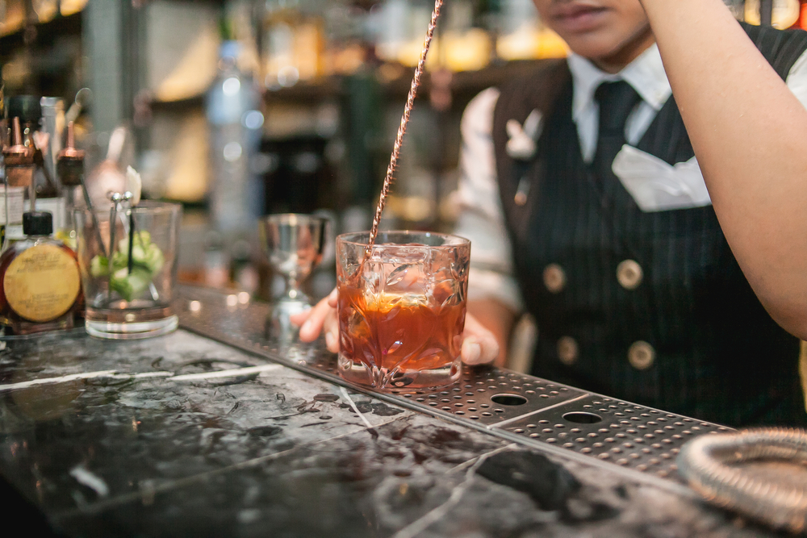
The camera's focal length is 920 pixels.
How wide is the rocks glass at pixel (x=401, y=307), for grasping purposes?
Around 80 mm across.
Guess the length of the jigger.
80 mm end to end.
